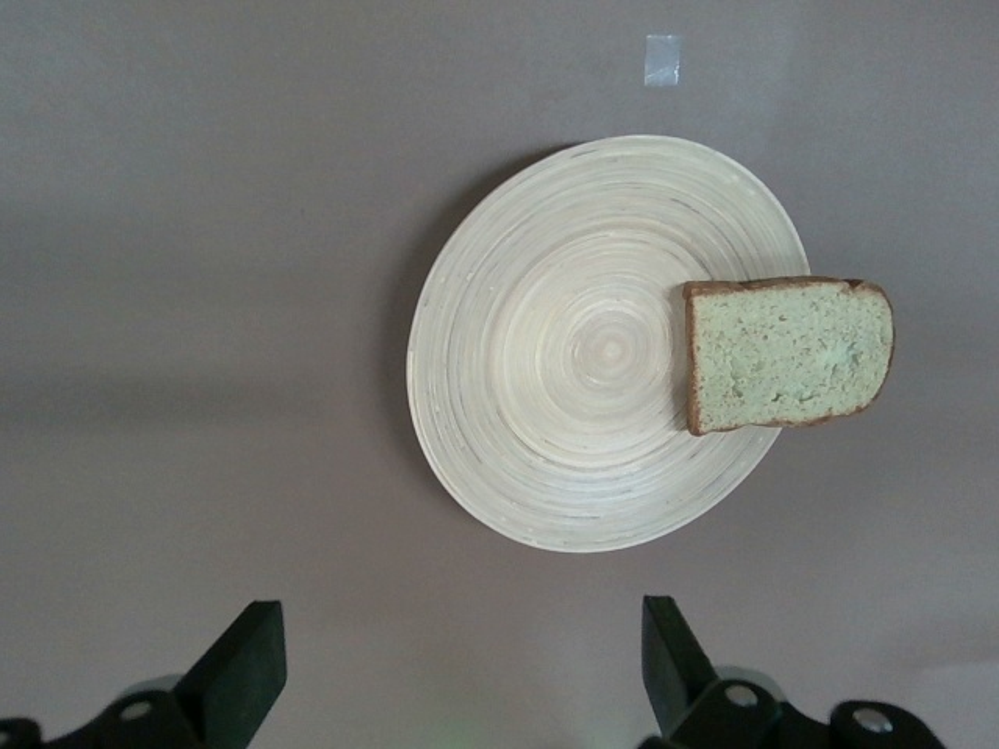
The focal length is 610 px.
Prompt: Give a pixel on the bread, and its distance along the optical axis in mm.
Response: <789, 354>, 438 millimetres

Prompt: What's the distance from my viewpoint to the plate at pixel <562, 345> in mm? Answer in a sentence.
Response: From the lens, the plate at pixel <562, 345> is about 439 millimetres away.

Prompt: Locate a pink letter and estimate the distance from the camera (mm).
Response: I can't find the pink letter in this picture.

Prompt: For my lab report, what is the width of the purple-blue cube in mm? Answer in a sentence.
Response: I can't spot any purple-blue cube.

